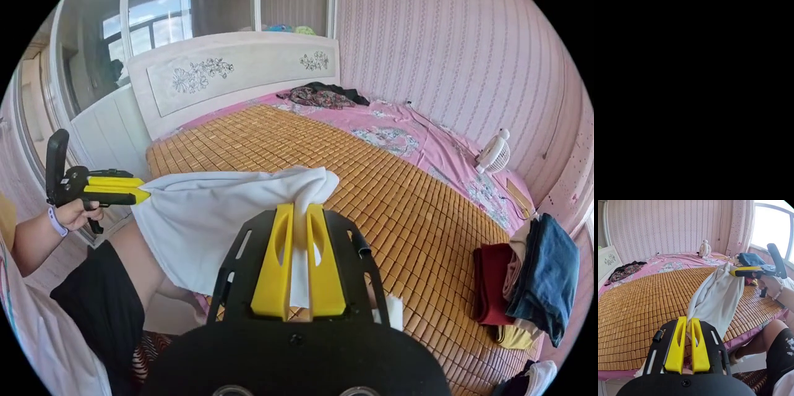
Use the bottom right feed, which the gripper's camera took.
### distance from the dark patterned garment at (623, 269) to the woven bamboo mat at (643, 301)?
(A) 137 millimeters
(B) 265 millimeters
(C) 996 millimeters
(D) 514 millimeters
C

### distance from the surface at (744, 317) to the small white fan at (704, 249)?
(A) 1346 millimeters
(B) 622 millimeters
A

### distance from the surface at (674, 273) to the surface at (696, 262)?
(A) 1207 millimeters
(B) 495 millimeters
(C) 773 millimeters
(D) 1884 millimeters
B

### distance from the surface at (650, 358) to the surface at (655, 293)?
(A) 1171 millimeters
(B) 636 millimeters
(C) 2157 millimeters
B

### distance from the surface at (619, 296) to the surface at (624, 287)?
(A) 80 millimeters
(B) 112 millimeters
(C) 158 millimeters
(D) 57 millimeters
C

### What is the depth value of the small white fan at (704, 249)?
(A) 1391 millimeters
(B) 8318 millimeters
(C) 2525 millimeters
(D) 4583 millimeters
A

